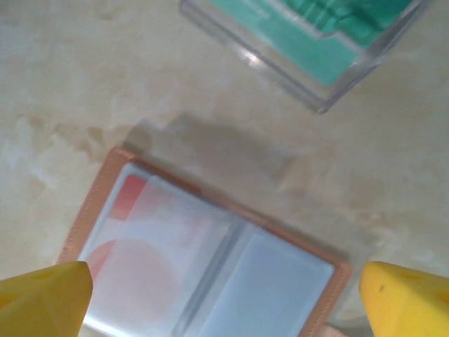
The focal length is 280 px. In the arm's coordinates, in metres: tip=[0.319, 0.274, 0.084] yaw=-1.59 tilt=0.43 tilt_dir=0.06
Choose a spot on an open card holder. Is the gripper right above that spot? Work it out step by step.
Open card holder: at (203, 274)
Where the gripper would land: (229, 230)
Error right in the picture ≈ -0.015 m
Error up in the picture ≈ -0.025 m
Picture right, in the arm's axes = (cos(yaw), sin(yaw)) = (cos(-1.59), sin(-1.59)) = (-0.019, -1.000)
Picture up, in the arm's axes = (-sin(yaw), cos(yaw)) = (1.000, -0.019)
Move = error right × picture right + error up × picture up = -0.015 × (-0.019, -1.000) + (-0.025) × (1.000, -0.019) = (-0.025, 0.015) m
New position = tip + move = (0.319, 0.274) + (-0.025, 0.015) = (0.294, 0.289) m
Length of the move = √((-0.025)² + 0.015²) = 0.029 m
Lined up (within 0.02 m)? 0.029 ≥ 0.02, so no
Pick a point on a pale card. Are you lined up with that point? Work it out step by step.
Pale card: at (133, 260)
Where the gripper would land: (229, 230)
Error right in the picture ≈ -0.055 m
Error up in the picture ≈ -0.016 m
Picture right, in the arm's axes = (cos(yaw), sin(yaw)) = (cos(-1.59), sin(-1.59)) = (-0.019, -1.000)
Picture up, in the arm's axes = (-sin(yaw), cos(yaw)) = (1.000, -0.019)
Move = error right × picture right + error up × picture up = -0.055 × (-0.019, -1.000) + (-0.016) × (1.000, -0.019) = (-0.015, 0.055) m
New position = tip + move = (0.319, 0.274) + (-0.015, 0.055) = (0.304, 0.329) m
Length of the move = √((-0.015)² + 0.055²) = 0.057 m
Lined up (within 0.02 m)? 0.057 ≥ 0.02, so no
